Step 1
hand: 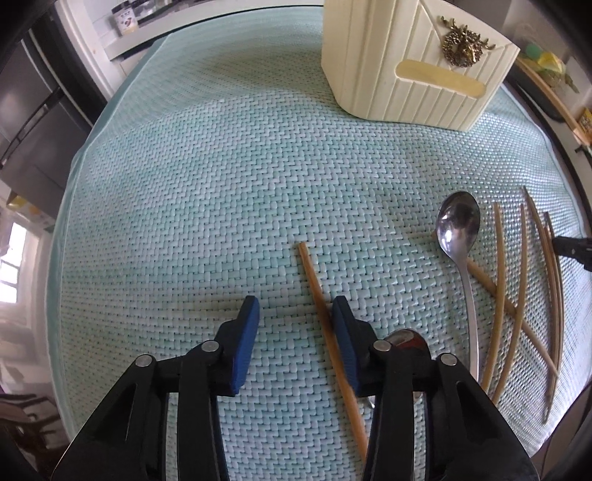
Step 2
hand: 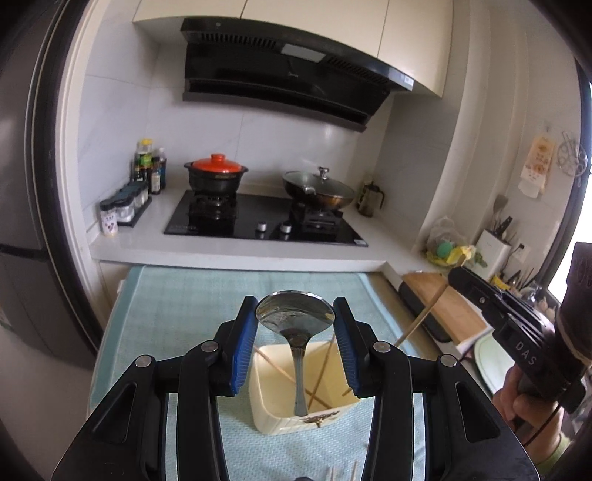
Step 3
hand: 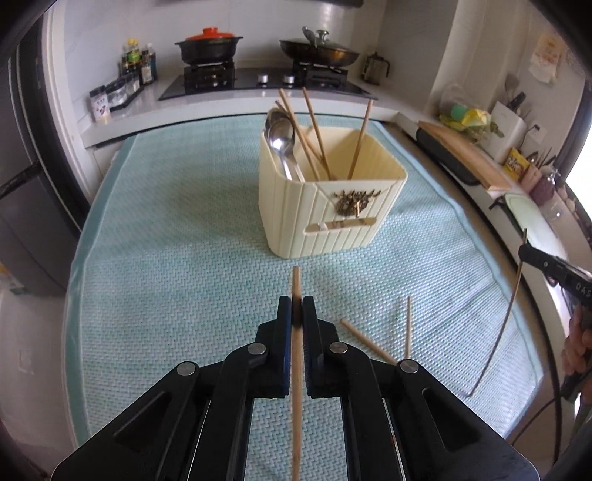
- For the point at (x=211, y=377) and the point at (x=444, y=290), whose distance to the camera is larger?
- the point at (x=444, y=290)
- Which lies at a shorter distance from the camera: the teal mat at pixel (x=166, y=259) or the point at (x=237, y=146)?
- the teal mat at pixel (x=166, y=259)
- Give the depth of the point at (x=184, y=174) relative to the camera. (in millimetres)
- 383 millimetres
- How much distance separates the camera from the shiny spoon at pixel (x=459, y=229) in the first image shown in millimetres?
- 113 millimetres
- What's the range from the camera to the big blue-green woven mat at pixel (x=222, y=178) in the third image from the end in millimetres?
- 154 millimetres
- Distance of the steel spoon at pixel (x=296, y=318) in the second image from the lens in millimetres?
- 111 millimetres
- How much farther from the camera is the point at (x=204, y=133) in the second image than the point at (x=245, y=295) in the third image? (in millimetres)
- 669 millimetres
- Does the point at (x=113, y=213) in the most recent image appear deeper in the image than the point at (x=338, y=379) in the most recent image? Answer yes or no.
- yes
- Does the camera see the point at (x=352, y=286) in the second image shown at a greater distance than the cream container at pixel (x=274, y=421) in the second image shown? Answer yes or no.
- yes
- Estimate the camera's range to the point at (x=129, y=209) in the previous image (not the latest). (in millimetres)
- 627 millimetres
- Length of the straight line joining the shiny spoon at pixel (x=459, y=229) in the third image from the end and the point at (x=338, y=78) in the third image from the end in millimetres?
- 155 millimetres
